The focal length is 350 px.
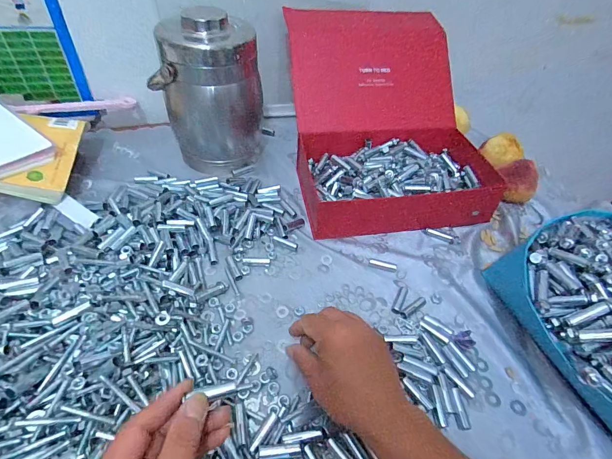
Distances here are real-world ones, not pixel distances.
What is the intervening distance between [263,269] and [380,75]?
0.404 metres

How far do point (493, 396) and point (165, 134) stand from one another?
2.219 feet

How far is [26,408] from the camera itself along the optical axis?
0.325m

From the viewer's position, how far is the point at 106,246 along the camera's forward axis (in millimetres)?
447

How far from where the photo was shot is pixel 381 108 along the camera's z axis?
639mm

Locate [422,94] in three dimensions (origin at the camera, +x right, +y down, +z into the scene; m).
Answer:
(0.211, -0.246, 0.629)

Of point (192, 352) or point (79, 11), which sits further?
point (79, 11)

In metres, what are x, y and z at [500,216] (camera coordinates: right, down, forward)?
(0.322, -0.022, 0.572)

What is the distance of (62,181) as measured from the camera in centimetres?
53.4

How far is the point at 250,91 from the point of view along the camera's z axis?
1.848 feet

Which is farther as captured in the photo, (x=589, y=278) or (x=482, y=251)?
(x=482, y=251)

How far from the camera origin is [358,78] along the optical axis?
2.047 feet

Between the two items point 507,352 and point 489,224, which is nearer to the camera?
point 507,352

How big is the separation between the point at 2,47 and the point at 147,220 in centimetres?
41.5

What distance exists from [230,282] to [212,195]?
0.553ft

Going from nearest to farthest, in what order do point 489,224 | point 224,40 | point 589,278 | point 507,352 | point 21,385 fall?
point 21,385 → point 589,278 → point 507,352 → point 224,40 → point 489,224

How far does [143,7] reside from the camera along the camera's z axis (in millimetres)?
599

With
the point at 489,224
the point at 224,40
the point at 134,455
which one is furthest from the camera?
the point at 489,224

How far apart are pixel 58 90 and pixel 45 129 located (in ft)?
0.477

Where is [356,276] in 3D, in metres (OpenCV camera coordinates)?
(0.070, 0.065, 0.480)

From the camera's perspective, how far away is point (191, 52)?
1.668 feet

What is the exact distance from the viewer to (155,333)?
38.3cm

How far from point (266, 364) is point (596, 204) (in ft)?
2.013
